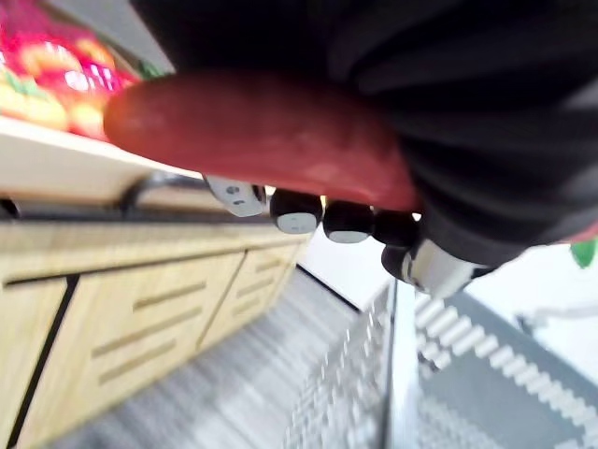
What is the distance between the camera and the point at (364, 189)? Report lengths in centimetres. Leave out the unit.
6.7
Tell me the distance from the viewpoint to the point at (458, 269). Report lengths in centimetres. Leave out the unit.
8.3
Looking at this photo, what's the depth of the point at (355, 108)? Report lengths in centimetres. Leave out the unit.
6.1
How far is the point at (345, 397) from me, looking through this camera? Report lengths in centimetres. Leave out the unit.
23.7
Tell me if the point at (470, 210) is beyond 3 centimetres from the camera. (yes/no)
Yes.
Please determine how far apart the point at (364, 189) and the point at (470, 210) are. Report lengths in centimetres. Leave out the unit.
2.3
